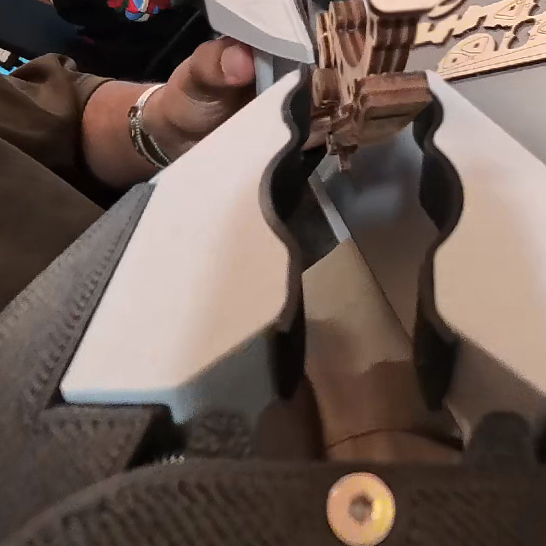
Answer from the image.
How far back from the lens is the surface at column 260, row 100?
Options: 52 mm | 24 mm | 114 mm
114 mm
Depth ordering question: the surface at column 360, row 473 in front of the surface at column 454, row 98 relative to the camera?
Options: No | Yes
Yes
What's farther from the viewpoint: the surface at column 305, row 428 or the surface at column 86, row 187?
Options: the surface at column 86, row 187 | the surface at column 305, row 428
the surface at column 86, row 187
